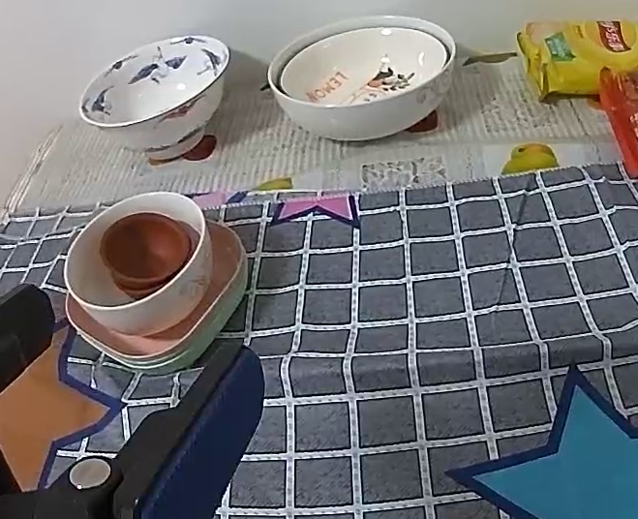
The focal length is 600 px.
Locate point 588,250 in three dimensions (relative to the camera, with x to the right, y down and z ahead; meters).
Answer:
(0.212, -0.005, 0.438)

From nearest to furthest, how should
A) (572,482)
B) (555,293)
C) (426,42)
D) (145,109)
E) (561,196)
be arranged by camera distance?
(572,482) → (555,293) → (561,196) → (426,42) → (145,109)

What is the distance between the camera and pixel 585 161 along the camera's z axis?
503 mm

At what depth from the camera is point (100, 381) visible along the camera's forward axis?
0.44 meters

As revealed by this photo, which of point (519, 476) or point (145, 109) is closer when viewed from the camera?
point (519, 476)

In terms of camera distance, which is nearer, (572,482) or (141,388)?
(572,482)

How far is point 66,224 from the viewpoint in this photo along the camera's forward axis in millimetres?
600

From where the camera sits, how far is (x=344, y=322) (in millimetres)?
447

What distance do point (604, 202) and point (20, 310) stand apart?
0.46 meters

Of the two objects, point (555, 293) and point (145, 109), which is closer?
point (555, 293)

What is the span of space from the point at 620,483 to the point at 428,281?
21.2 cm

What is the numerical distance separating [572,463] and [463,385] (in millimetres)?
90

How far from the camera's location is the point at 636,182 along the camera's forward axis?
47.5cm

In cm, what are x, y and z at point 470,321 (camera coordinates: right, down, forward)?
(10.8, 4.6, 41.9)

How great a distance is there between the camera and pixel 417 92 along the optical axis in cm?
52.7

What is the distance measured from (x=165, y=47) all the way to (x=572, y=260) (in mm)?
533

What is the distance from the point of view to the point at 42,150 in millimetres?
731

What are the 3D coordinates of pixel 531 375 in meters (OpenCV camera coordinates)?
(0.138, 0.080, 0.376)

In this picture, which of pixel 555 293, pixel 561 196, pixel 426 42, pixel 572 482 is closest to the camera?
pixel 572 482

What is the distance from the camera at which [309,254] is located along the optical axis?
50.2cm

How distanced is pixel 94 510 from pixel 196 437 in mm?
23

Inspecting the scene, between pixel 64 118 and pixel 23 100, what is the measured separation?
71 millimetres

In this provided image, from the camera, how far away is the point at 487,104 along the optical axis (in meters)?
0.60
